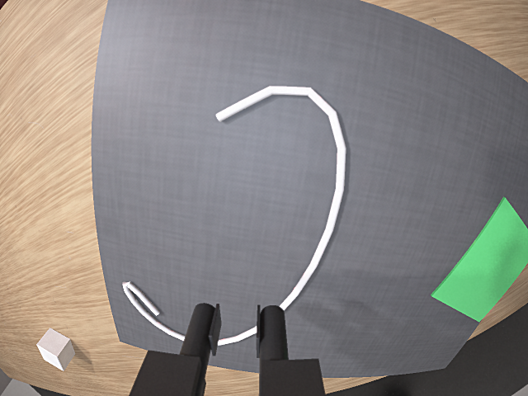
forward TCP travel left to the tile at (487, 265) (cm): 5.0
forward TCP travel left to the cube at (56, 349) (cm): 4.8
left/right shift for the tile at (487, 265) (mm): right 225
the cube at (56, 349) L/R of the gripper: left
